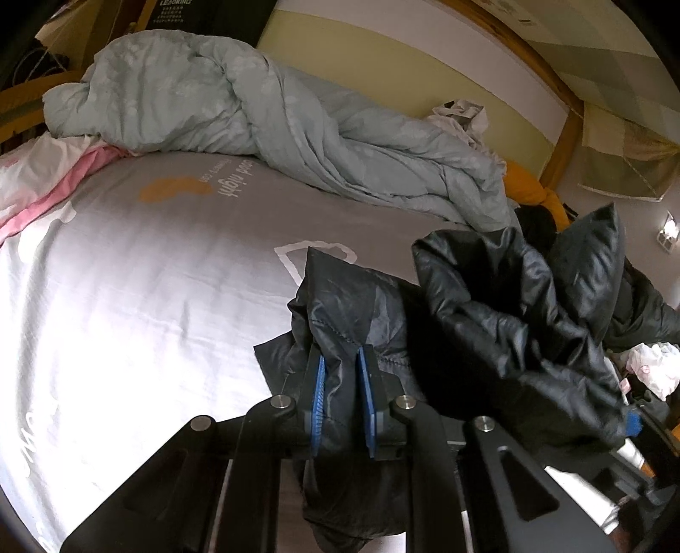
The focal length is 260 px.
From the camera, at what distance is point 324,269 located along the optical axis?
14.1 centimetres

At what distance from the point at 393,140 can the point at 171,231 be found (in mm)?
551

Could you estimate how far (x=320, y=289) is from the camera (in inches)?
5.14

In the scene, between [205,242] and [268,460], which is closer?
[268,460]

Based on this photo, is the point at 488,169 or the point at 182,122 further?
the point at 488,169

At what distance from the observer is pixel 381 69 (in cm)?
71.7

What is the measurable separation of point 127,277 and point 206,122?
1.450 ft

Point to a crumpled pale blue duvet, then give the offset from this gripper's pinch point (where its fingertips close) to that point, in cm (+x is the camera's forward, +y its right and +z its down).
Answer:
[255,111], offset (32.7, -18.0, -41.0)

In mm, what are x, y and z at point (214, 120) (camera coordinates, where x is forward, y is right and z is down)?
(455, -276, -367)

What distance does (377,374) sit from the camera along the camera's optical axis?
9.4cm

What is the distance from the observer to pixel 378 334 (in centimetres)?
14.0

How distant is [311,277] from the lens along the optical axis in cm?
13.7

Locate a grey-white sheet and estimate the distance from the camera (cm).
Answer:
(127, 298), 18.0 cm

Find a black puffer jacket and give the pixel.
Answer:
(501, 315)

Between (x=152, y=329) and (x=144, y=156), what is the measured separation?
50.6cm

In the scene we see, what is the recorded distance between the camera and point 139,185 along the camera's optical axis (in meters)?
0.332

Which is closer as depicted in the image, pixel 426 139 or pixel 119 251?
pixel 119 251

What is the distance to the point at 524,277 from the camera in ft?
0.394

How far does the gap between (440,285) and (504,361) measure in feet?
0.166

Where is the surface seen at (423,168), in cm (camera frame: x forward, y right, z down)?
(62.5, 22.9, -31.0)
